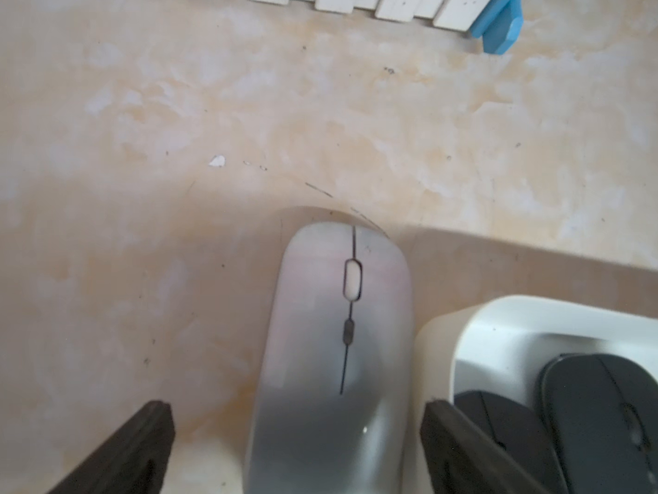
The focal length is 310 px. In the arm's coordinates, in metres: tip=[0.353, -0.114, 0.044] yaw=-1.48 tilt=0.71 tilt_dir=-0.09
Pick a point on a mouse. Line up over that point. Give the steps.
Mouse: at (322, 468)
Where the gripper would land: (286, 405)
Gap right in the picture: about 0.012 m
Gap up in the picture: about -0.020 m
Picture right, in the arm's axes = (cos(yaw), sin(yaw)) = (cos(-1.48), sin(-1.48)) = (0.091, -0.996)
Picture up, in the arm's axes = (-sin(yaw), cos(yaw)) = (0.996, 0.091)
Move = gap right * picture right + gap up * picture up = 0.012 * (0.091, -0.996) + (-0.020) * (0.996, 0.091) = (-0.019, -0.014) m
Goal = tip + move = (0.353, -0.114) + (-0.019, -0.014) = (0.334, -0.128) m
Length of the move = sqrt((-0.019)^2 + (-0.014)^2) = 0.024 m
Lined up before moving (within 0.02 m)? 0.024 >= 0.02, so no
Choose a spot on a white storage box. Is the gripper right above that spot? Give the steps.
White storage box: at (489, 345)
Where the gripper would land: (286, 405)
Gap right in the picture: about 0.095 m
Gap up in the picture: about 0.015 m
Picture right, in the arm's axes = (cos(yaw), sin(yaw)) = (cos(-1.48), sin(-1.48)) = (0.091, -0.996)
Picture up, in the arm's axes = (-sin(yaw), cos(yaw)) = (0.996, 0.091)
Move = gap right * picture right + gap up * picture up = 0.095 * (0.091, -0.996) + 0.015 * (0.996, 0.091) = (0.024, -0.093) m
Goal = tip + move = (0.353, -0.114) + (0.024, -0.093) = (0.377, -0.207) m
Length of the move = sqrt(0.024^2 + (-0.093)^2) = 0.096 m
Lined up (within 0.02 m)? 0.096 >= 0.02, so no
